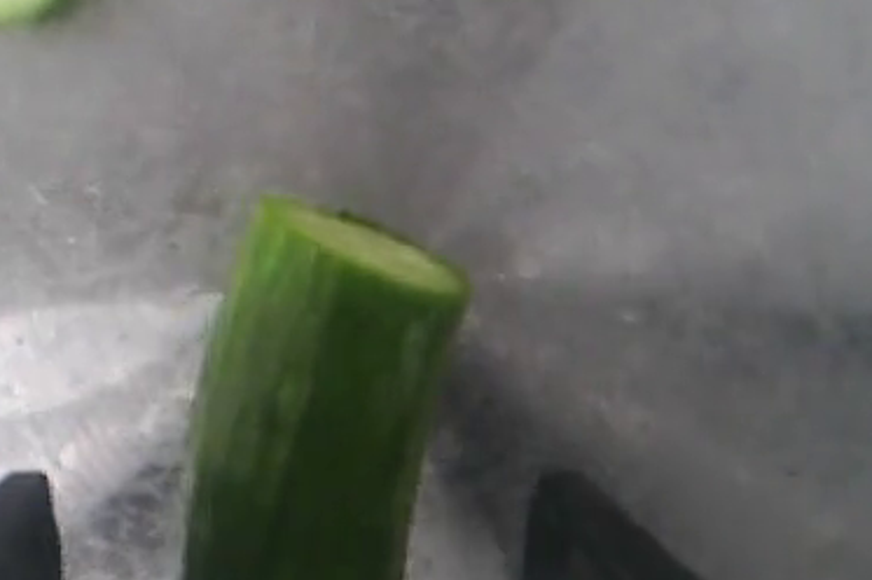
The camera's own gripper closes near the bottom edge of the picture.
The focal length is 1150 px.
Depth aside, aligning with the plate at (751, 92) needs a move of 5.3 cm right and 4.2 cm up.
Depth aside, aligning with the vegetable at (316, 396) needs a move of 0.2 cm right and 2.0 cm up.
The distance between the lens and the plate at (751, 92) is 13.5 cm.
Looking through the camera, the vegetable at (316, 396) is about 11.1 cm away.
